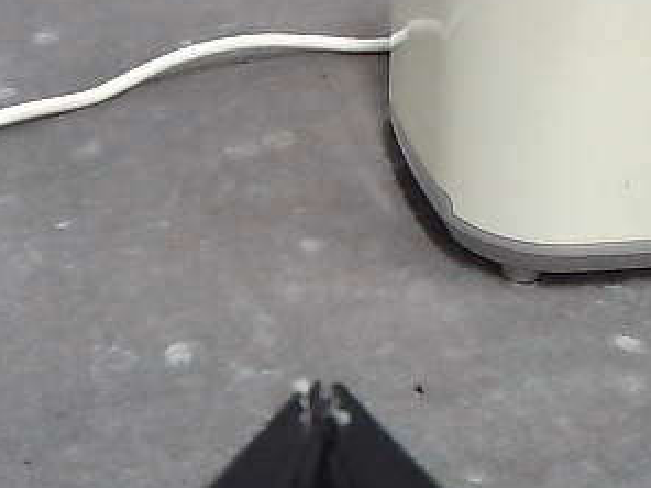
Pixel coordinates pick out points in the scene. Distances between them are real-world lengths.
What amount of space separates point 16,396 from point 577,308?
187mm

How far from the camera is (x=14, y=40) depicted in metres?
0.550

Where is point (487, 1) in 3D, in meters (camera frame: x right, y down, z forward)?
(0.049, -0.074, 0.302)

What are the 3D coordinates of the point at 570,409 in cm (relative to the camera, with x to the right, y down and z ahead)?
(7.4, 5.0, 30.4)

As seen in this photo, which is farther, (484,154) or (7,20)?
(7,20)

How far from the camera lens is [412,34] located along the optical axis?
367mm

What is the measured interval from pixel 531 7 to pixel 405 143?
0.110 m

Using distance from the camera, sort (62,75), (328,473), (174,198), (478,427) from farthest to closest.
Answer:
(62,75), (174,198), (478,427), (328,473)

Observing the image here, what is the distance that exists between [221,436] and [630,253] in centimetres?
15.1

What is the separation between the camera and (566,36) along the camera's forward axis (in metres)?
0.295

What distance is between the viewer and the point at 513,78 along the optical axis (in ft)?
1.015

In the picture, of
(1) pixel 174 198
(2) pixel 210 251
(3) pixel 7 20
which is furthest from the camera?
(3) pixel 7 20

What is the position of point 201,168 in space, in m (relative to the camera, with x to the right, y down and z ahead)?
(-0.054, -0.033, 0.430)

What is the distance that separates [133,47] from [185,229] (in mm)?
190

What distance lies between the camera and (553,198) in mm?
327

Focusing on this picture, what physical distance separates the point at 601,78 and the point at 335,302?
0.117 meters

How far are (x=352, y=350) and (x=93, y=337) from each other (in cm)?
8.7

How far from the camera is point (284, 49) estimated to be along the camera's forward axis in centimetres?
53.4

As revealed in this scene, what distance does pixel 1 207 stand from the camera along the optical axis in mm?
406

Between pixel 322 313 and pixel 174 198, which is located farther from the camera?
pixel 174 198

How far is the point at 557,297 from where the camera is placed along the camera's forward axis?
350 millimetres

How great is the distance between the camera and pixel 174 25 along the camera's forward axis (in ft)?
1.854

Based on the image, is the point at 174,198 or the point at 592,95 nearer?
the point at 592,95
